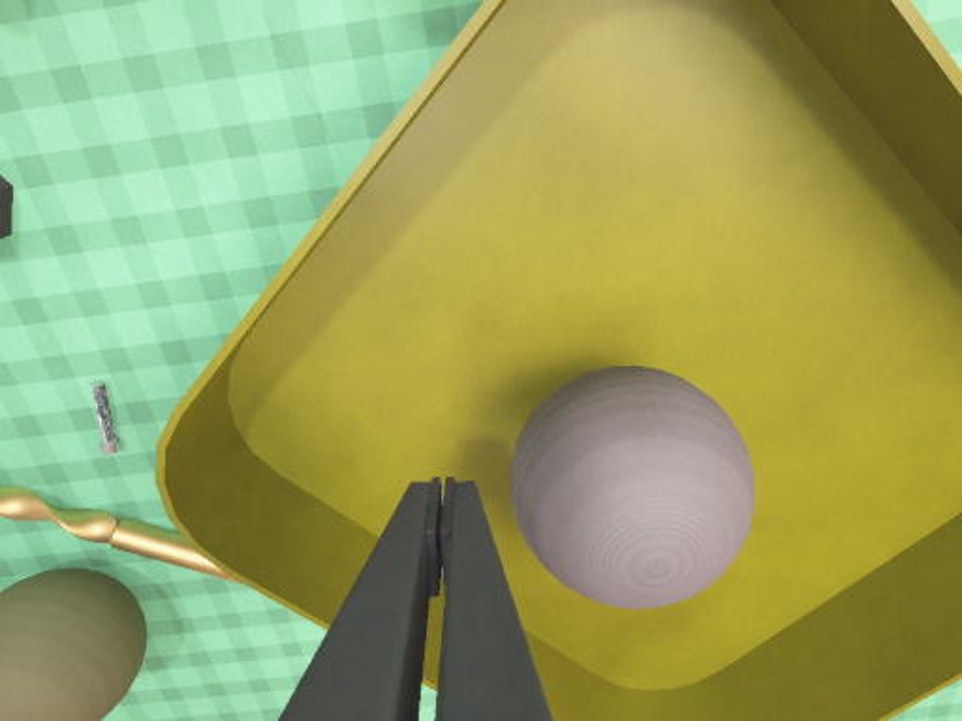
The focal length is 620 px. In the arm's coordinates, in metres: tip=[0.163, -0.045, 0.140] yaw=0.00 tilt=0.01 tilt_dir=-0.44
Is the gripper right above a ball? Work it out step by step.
Ball: at (632, 487)
Going straight down, the gripper lands at: (456, 356)
Error right in the image ~ 0.042 m
Error up in the image ~ -0.006 m
Image right, in the arm's axes = (cos(yaw), sin(yaw)) = (cos(0.00), sin(0.00)) = (1.000, 0.000)
Image up, in the arm's axes = (-sin(yaw), cos(yaw)) = (0.000, 1.000)
Move = error right * image right + error up * image up = 0.042 * (1.000, 0.000) + (-0.006) * (0.000, 1.000) = (0.042, -0.006) m
New position = tip + move = (0.163, -0.045) + (0.042, -0.006) = (0.205, -0.051) m
Length of the move = sqrt(0.042**2 + (-0.006)**2) = 0.042 m
Lined up (within 0.02 m)? 0.042 >= 0.02, so no
